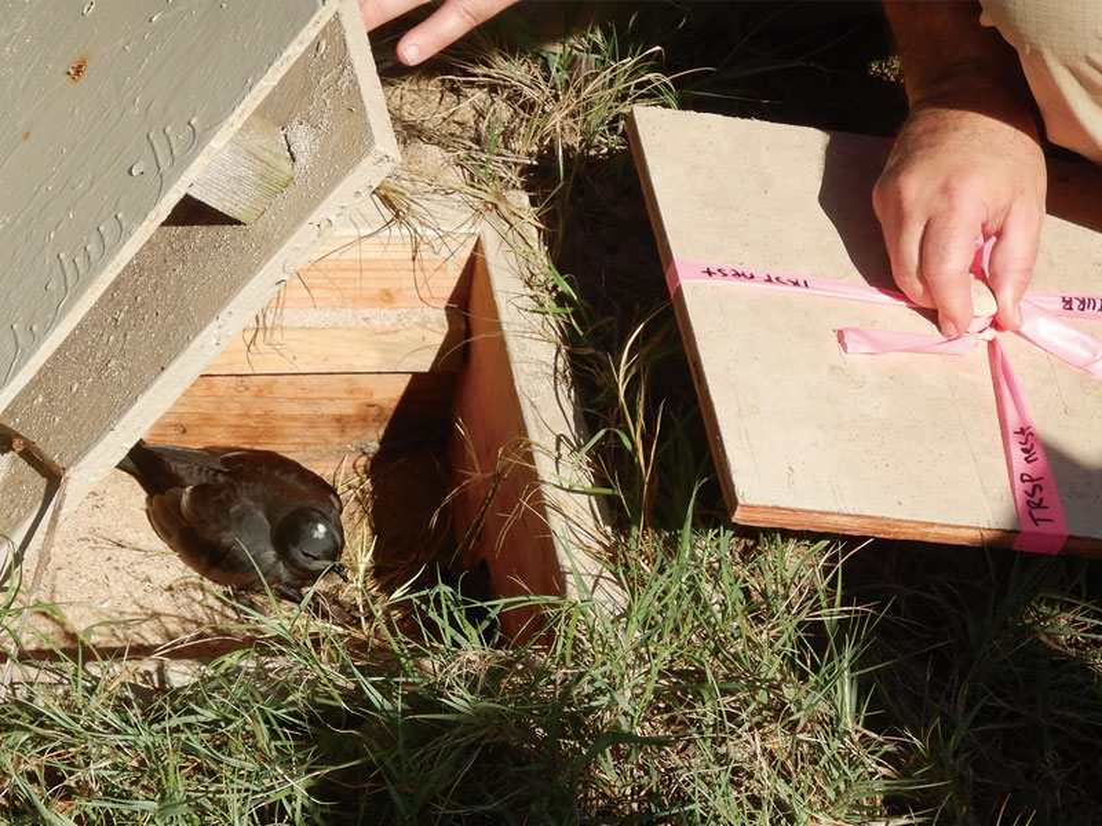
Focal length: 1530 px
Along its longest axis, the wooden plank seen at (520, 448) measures 0.34m.
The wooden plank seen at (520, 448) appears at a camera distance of 1.21m.
